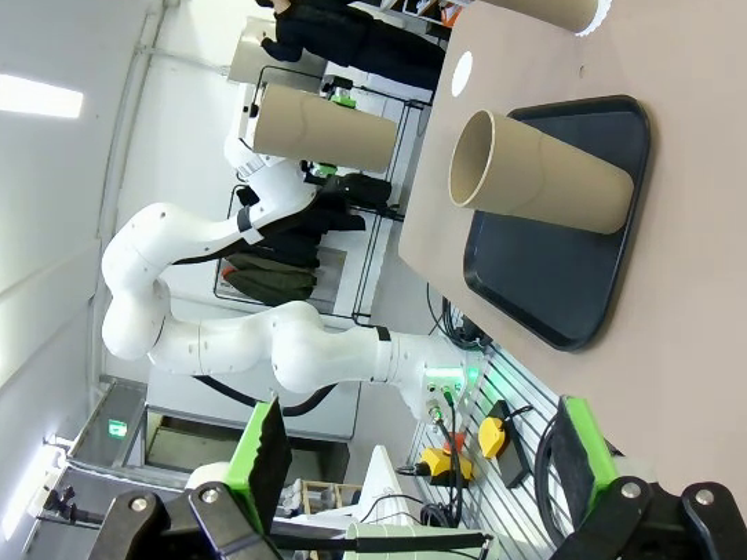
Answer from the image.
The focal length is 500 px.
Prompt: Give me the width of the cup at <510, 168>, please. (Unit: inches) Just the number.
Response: 2.9

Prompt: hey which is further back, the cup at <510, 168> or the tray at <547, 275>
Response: tray

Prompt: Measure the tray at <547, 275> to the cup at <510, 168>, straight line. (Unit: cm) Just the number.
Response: 20.8

